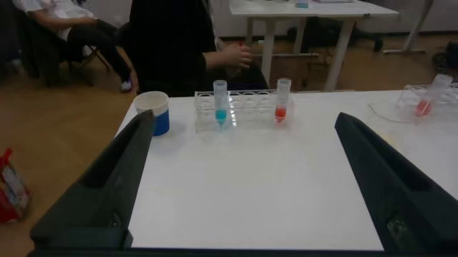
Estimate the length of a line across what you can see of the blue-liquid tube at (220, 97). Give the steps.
Actual span: about 10.8 cm
Endpoints: (220, 80), (222, 124)
Span in the image = sqrt((222 - 220)^2 + (124 - 80)^2) = 44 px
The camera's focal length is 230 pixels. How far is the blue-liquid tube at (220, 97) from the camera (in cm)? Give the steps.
Depth = focal length * actual span / span in the image = 230 * 10.8 / 44 = 56.5 cm
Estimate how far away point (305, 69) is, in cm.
253.0
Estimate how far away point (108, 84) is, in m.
2.283
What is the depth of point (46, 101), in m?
2.057
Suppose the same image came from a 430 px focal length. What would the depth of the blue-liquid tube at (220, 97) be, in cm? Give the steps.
Depth = focal length * actual span / span in the image = 430 * 10.8 / 44 = 105.5 cm
